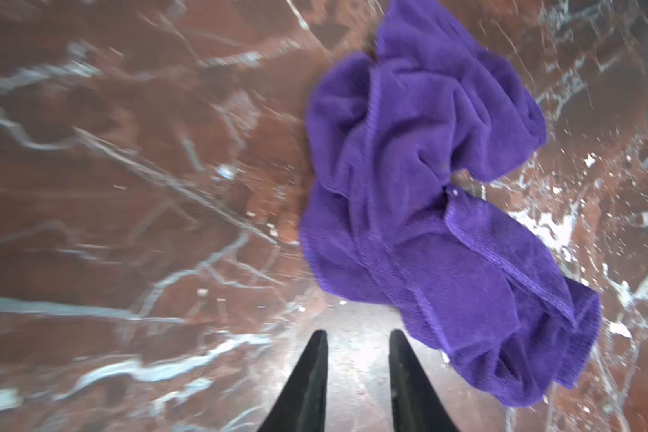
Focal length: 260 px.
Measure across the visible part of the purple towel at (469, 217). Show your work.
Physical size ~ 29.7 cm
Opposite edges: (314, 91), (599, 322)
Size in the image = sqrt((599 - 314)**2 + (322 - 91)**2) = 367 px
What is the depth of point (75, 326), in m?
0.165
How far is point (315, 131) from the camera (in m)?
0.188
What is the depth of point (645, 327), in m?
0.267
